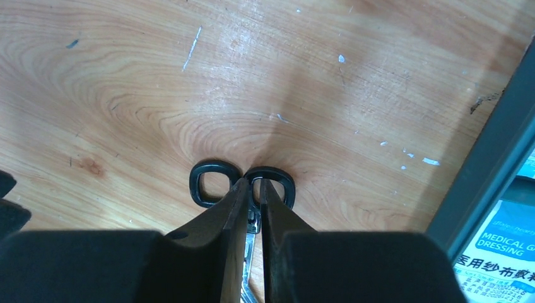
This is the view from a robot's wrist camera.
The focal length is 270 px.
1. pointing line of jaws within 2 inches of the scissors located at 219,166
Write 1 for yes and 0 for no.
1
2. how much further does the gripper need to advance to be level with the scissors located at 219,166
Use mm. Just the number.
12
